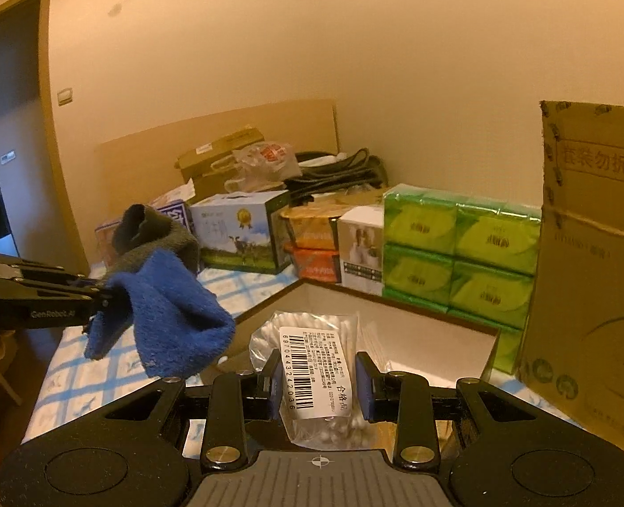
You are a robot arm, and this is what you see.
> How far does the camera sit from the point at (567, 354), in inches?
Looks like 12.6 inches.
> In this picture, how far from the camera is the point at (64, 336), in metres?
The camera is 0.693 metres from the point at (64, 336).
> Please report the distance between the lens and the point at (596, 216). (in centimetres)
That's 25.5 centimetres.
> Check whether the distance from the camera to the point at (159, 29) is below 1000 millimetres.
no
